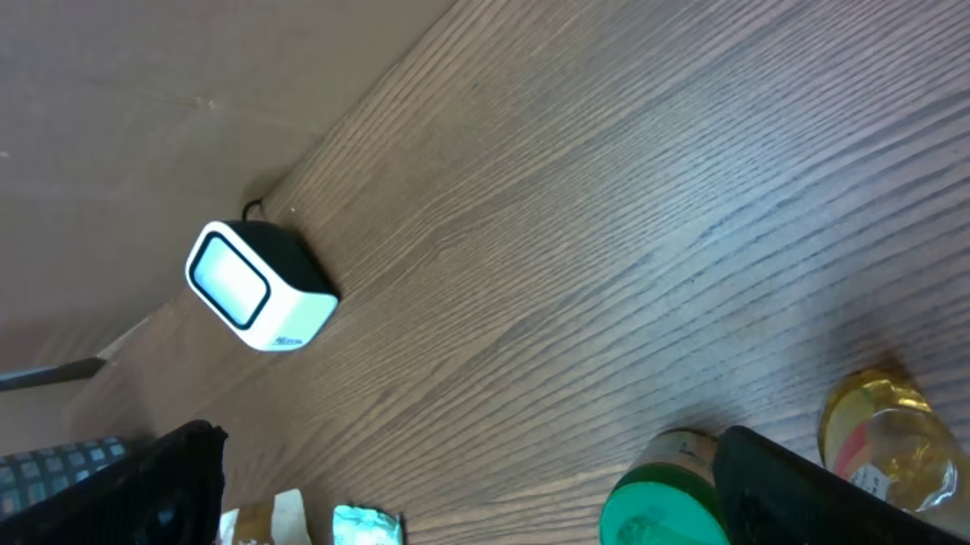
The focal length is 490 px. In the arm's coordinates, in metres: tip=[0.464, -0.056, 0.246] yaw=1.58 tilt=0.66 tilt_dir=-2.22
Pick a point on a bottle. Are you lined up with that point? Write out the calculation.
Bottle: pixel (890, 451)
Where the gripper would land if it went straight down: (693, 314)
Gap right in the image ~ 0.088 m
Gap up in the image ~ -0.041 m
Image right, in the arm's axes = (cos(yaw), sin(yaw)) = (cos(1.58), sin(1.58)) = (-0.009, 1.000)
Image up, in the arm's axes = (-sin(yaw), cos(yaw)) = (-1.000, -0.009)
Move = gap right * image right + gap up * image up = 0.088 * (-0.009, 1.000) + (-0.041) * (-1.000, -0.009) = (0.040, 0.088) m
Goal = tip + move = (0.464, -0.056) + (0.040, 0.088) = (0.504, 0.032) m
Distance to move = sqrt(0.040**2 + 0.088**2) = 0.097 m
Lined up (within 0.02 m)? 0.097 >= 0.02, so no
